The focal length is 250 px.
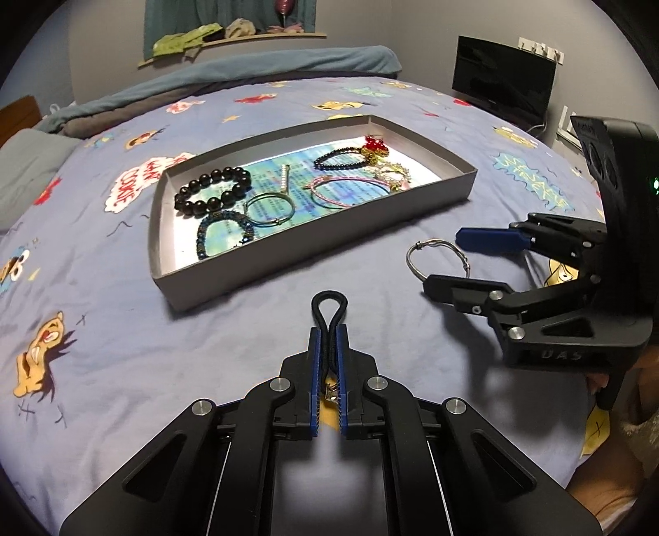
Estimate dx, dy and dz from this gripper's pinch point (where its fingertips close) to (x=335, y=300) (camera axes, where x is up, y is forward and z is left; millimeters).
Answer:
(18, 23, -4)

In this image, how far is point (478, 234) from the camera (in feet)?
0.53

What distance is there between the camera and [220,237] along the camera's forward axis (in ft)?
0.65

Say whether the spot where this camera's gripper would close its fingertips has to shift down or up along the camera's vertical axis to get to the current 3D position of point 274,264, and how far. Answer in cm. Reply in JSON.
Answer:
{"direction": "up", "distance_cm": 4.0}

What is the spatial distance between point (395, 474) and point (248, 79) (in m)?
1.22

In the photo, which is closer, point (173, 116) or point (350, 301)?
point (350, 301)

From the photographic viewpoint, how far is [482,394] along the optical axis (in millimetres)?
112

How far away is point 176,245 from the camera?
19.3 centimetres

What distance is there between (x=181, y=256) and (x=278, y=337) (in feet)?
0.38

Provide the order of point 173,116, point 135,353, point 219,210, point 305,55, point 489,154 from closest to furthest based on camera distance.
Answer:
point 135,353
point 219,210
point 489,154
point 173,116
point 305,55

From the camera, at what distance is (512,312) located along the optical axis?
0.09 metres

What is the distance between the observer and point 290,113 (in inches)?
17.55

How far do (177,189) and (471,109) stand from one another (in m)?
0.88

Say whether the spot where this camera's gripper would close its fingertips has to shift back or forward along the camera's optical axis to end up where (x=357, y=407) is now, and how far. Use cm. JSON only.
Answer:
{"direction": "back", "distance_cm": 6.2}

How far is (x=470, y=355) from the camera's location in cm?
12.6

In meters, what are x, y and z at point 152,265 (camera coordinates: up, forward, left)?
(0.004, 0.136, 0.115)

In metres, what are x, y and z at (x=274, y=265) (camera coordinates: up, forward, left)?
(0.005, 0.163, 0.036)

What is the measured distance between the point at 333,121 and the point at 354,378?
0.33 m

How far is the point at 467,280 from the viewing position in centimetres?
12.7

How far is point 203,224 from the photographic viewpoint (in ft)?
0.67

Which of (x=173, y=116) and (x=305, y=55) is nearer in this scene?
(x=173, y=116)

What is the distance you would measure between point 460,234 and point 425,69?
2.13 m

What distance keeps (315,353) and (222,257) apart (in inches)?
3.25

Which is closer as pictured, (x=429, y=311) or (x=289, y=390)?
(x=289, y=390)

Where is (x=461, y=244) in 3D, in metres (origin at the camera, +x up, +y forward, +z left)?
(0.022, 0.177, -0.102)

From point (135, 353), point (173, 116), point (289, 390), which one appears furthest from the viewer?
point (173, 116)

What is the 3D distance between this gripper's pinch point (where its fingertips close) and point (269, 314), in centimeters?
4.0
